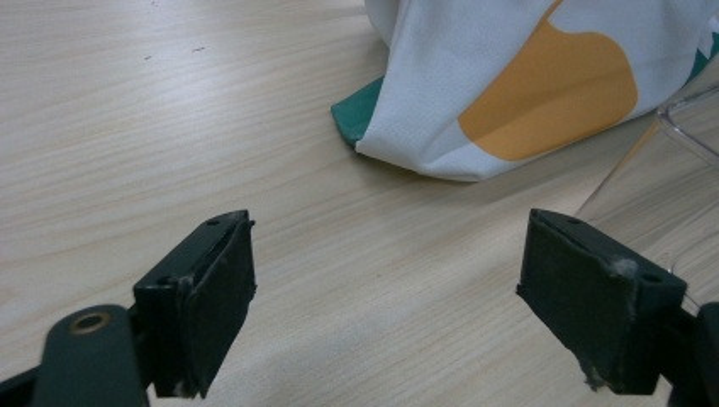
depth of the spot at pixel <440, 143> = 16.5 centimeters
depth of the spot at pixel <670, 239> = 15.2 centimeters
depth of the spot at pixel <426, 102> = 16.8 centimeters
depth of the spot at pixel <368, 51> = 27.9 centimeters
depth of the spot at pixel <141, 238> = 16.3 centimeters
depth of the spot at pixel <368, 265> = 16.2 centimeters
